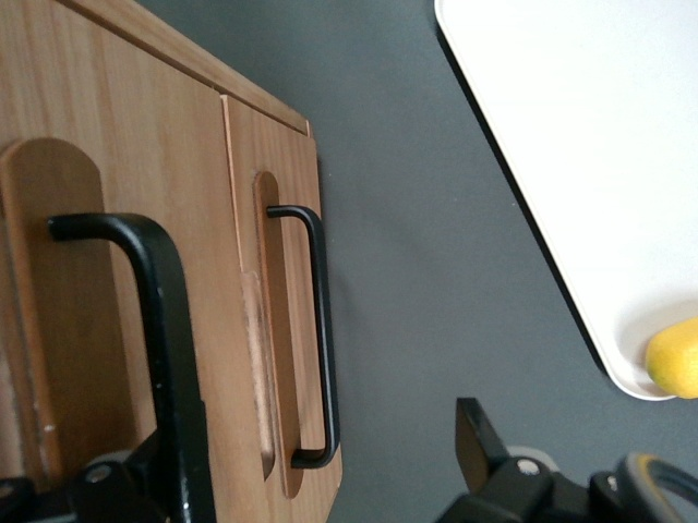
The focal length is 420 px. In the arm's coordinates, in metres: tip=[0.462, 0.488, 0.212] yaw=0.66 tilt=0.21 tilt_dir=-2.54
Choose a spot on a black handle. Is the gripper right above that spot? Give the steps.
Black handle: at (307, 458)
Where the gripper would land: (399, 290)
Offset right in the picture ≈ -0.045 m
Offset up in the picture ≈ -0.085 m
Picture right, in the arm's axes = (cos(yaw), sin(yaw)) = (cos(0.66), sin(0.66)) = (0.790, 0.613)
Picture up, in the arm's axes = (-sin(yaw), cos(yaw)) = (-0.613, 0.790)
Move = offset right × picture right + offset up × picture up = -0.045 × (0.790, 0.613) + (-0.085) × (-0.613, 0.790) = (0.017, -0.095) m
Goal = tip + move = (0.462, 0.488) + (0.017, -0.095) = (0.479, 0.393) m
Length of the move = √(0.017² + (-0.095)²) = 0.097 m
Lined up (within 0.02 m)? 0.097 ≥ 0.02, so no
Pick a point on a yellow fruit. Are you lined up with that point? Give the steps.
Yellow fruit: at (672, 349)
Where the gripper would land: (399, 290)
Offset right in the picture ≈ 0.202 m
Offset up in the picture ≈ -0.033 m
Picture right, in the arm's axes = (cos(yaw), sin(yaw)) = (cos(0.66), sin(0.66)) = (0.790, 0.613)
Picture up, in the arm's axes = (-sin(yaw), cos(yaw)) = (-0.613, 0.790)
Move = offset right × picture right + offset up × picture up = 0.202 × (0.790, 0.613) + (-0.033) × (-0.613, 0.790) = (0.180, 0.098) m
Goal = tip + move = (0.462, 0.488) + (0.180, 0.098) = (0.642, 0.586) m
Length of the move = √(0.180² + 0.098²) = 0.205 m
Lined up (within 0.02 m)? 0.205 ≥ 0.02, so no
